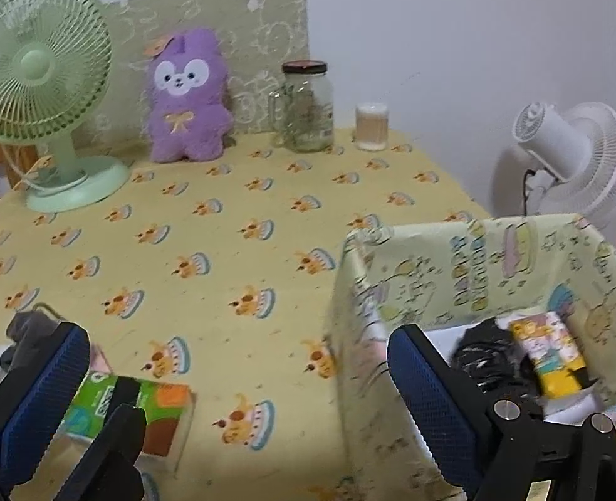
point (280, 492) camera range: 0.185 m.
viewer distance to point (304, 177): 0.519 m.
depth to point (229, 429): 0.219 m.
